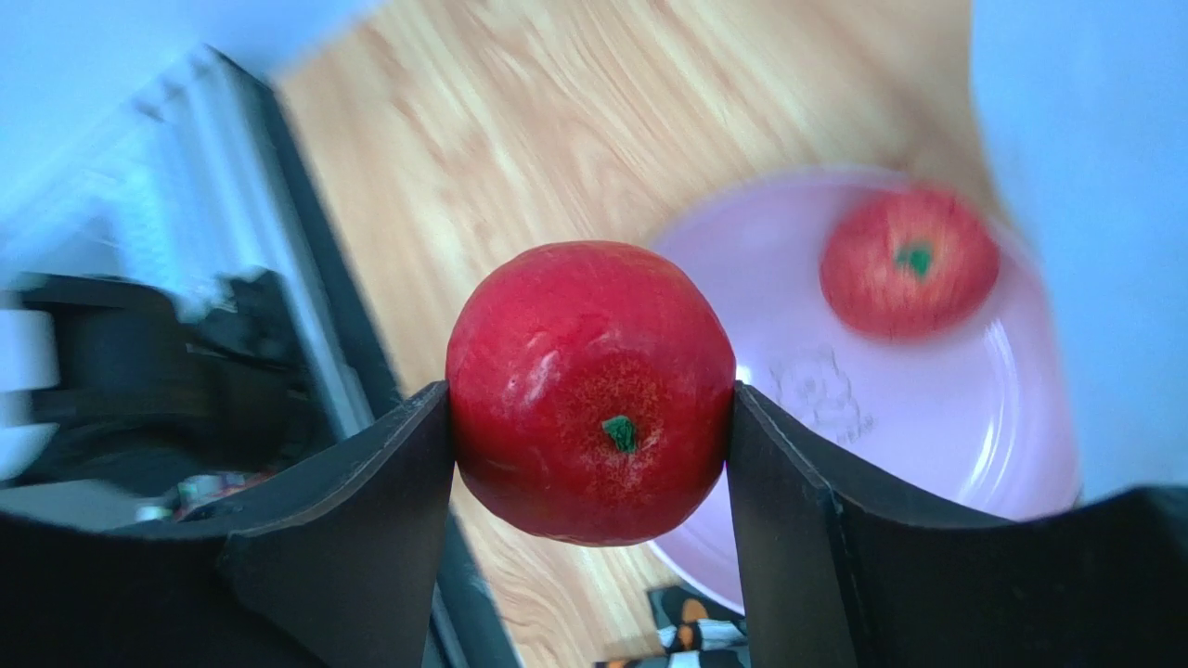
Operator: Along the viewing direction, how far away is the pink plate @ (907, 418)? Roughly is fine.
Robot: 27 centimetres
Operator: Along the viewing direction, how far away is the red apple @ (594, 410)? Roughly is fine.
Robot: 11 centimetres
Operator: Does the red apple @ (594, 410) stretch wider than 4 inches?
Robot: No
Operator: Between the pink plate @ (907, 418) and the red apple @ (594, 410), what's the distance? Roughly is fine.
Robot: 21 centimetres
